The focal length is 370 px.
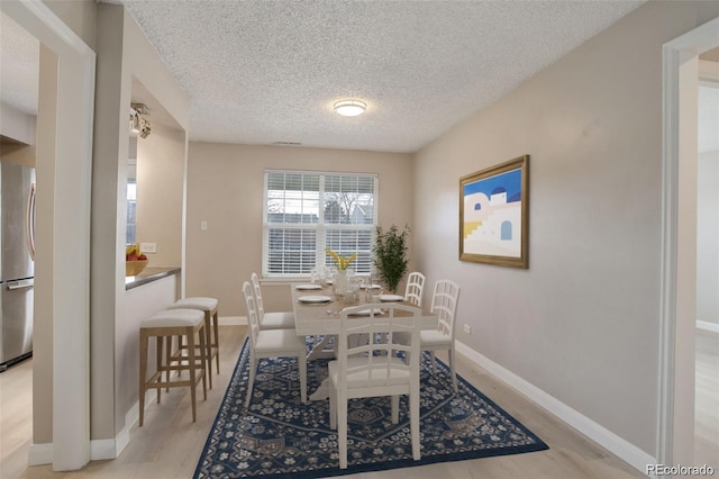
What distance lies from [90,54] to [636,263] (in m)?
3.29

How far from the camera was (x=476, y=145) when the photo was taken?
3879 mm

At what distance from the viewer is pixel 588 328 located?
2.44 meters

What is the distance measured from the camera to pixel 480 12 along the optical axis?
2168 millimetres

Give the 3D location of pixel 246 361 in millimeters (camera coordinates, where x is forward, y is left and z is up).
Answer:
(3754, 1155, -1247)

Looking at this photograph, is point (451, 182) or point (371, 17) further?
point (451, 182)

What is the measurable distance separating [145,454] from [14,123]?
392 cm

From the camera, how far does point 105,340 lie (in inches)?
82.5

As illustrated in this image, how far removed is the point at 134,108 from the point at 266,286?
310 centimetres

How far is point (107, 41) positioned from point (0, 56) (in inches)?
60.5

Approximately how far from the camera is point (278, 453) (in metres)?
2.14

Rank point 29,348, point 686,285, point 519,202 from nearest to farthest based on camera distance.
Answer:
point 686,285, point 519,202, point 29,348

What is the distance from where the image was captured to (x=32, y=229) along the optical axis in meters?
3.80

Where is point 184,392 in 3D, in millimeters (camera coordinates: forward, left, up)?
(3021, 1439, -1263)

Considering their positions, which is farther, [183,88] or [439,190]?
[439,190]

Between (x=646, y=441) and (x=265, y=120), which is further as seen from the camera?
(x=265, y=120)

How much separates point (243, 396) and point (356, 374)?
1327 mm

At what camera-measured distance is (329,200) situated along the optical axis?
18.5ft

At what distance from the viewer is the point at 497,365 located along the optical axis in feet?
11.2

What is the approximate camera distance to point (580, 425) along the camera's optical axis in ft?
8.04

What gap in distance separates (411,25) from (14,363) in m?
4.68

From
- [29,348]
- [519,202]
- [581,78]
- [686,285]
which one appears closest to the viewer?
[686,285]

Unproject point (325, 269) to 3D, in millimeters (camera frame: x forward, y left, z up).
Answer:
(4129, 386, -335)
